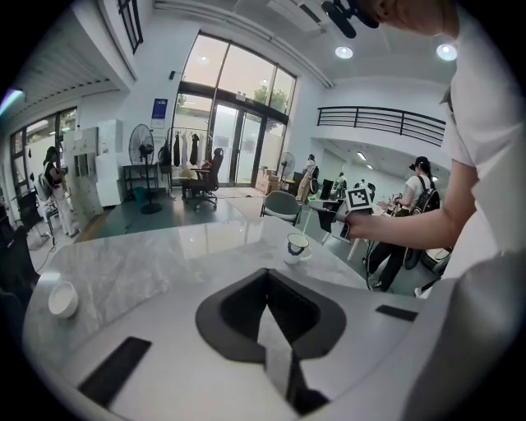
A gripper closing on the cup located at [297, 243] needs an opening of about 2.9 inches.
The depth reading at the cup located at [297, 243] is 15.5 inches.
